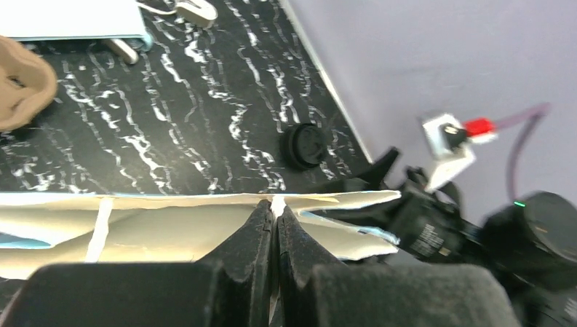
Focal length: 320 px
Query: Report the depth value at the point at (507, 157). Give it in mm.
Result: Close to 528mm.
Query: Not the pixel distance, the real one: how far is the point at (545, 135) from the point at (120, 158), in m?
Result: Somewhere around 0.627m.
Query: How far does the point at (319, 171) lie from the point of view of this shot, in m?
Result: 0.625m.
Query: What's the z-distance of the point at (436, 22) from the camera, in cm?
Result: Looks like 51.0cm.
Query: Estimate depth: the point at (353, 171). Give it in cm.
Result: 67.3cm from the camera.
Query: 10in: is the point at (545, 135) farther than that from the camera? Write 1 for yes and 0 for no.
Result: 1
